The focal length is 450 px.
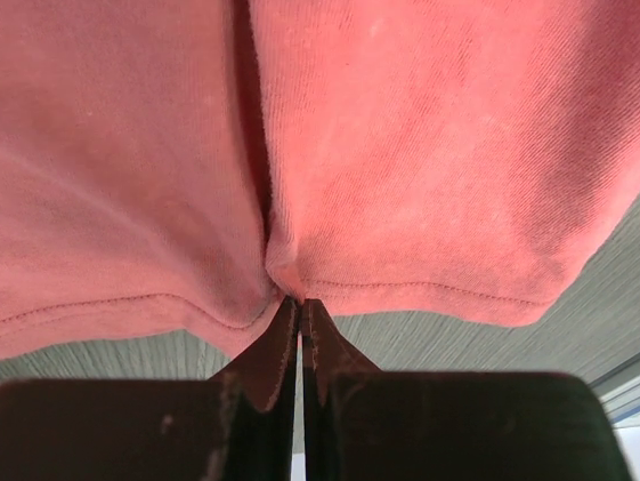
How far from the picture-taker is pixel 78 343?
6.79 inches

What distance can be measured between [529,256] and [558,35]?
7.6 centimetres

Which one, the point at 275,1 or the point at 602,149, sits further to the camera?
the point at 602,149

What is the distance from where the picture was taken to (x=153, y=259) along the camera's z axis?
0.438ft

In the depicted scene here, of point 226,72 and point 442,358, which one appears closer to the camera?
point 226,72

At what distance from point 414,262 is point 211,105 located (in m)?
0.087

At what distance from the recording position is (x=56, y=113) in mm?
93

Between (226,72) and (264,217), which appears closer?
(226,72)

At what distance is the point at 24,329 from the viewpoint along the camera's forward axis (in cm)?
14.8

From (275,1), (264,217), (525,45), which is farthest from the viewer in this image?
(264,217)

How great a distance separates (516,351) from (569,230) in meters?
0.139

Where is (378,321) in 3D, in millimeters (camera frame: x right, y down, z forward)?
(26, 36, 197)

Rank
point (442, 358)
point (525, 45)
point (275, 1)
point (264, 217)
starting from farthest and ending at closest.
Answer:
point (442, 358) → point (264, 217) → point (525, 45) → point (275, 1)

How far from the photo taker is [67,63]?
0.085m

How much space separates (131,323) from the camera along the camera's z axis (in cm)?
15.8

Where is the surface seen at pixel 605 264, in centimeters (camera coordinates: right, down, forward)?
(12.1, 1.0, 19.0)

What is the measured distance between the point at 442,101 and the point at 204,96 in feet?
0.171

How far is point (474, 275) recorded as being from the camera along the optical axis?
0.520 ft

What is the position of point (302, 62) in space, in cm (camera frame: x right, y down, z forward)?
(-0.3, -3.3, 8.3)

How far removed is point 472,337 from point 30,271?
0.194 meters

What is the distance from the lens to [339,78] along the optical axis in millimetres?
90

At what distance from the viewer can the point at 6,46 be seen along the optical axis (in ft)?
0.268
